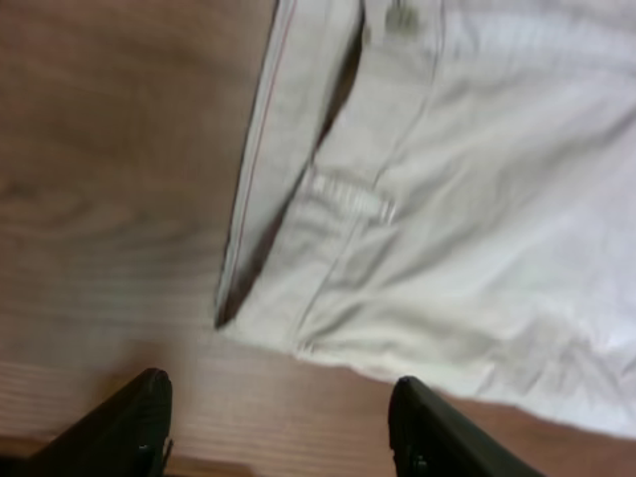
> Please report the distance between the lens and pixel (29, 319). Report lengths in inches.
9.9 in
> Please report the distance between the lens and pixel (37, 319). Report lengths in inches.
10.0 in
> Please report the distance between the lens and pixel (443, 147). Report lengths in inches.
10.2 in
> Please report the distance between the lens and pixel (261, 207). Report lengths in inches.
9.9 in
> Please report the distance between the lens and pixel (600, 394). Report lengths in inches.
12.4 in
